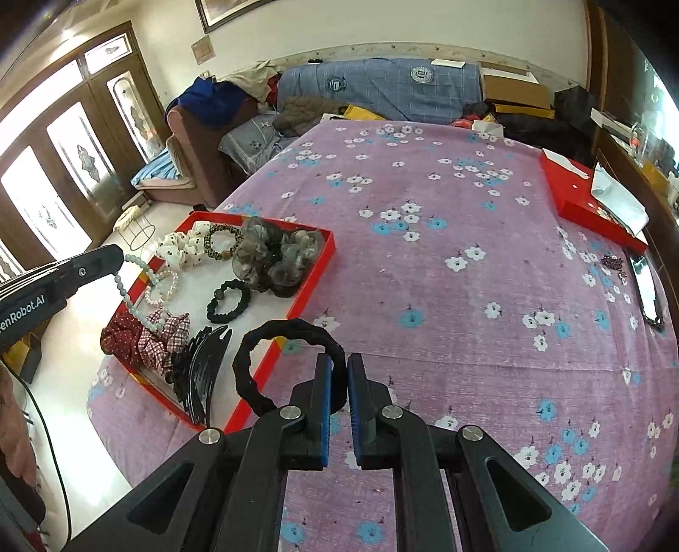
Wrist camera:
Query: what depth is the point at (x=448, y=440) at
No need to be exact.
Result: 7 centimeters
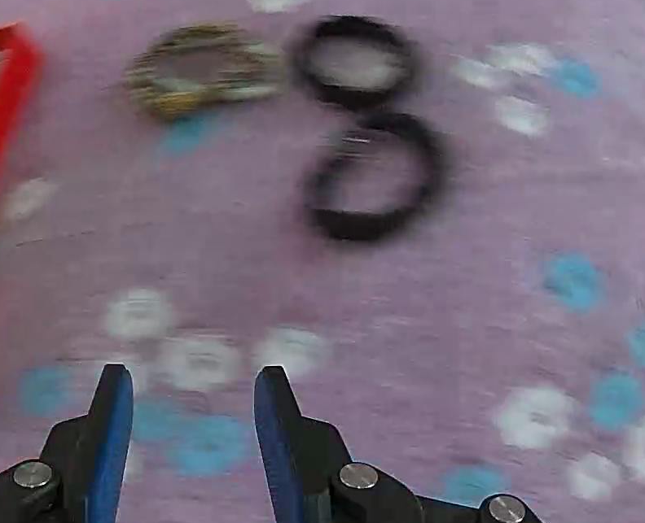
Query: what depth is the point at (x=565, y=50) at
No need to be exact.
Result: 21 centimeters
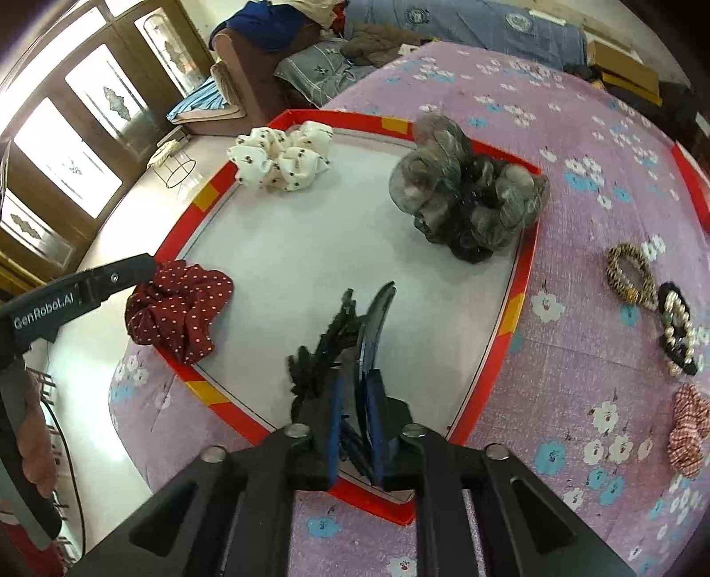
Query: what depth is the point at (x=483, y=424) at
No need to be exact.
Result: 14 centimeters
